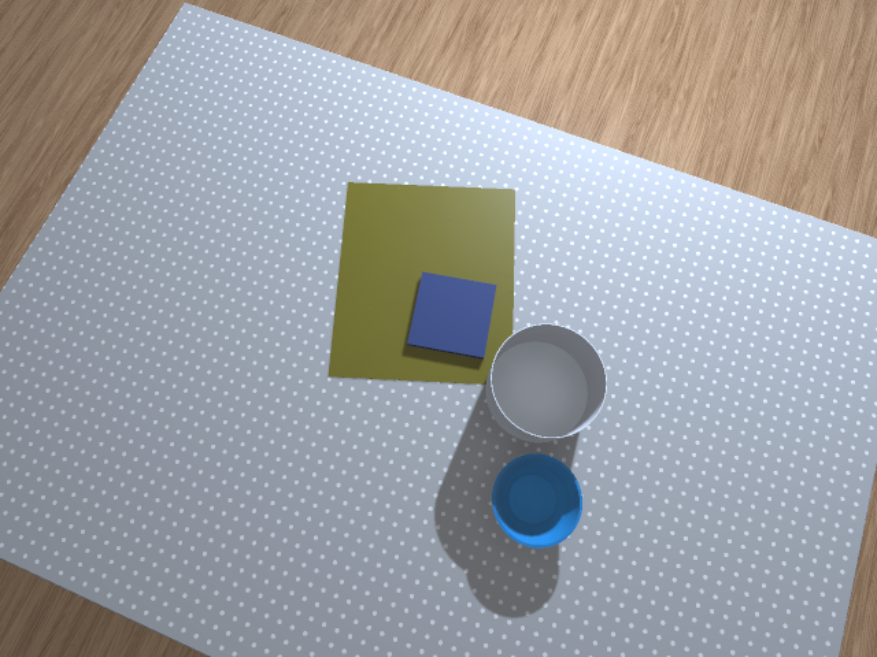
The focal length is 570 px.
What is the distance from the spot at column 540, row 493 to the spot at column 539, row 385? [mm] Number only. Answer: 129
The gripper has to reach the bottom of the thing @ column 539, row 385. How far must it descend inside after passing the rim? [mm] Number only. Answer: 78
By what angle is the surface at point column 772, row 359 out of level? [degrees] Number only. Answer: 0
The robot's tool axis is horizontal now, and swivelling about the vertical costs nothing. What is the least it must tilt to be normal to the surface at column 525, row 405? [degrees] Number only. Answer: 90
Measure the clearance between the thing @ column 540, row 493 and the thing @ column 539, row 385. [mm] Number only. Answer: 15
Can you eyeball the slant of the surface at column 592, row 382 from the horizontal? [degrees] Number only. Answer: 88
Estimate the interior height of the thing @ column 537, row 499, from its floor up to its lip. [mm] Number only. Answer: 35
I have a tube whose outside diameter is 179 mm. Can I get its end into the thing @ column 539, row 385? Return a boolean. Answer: false
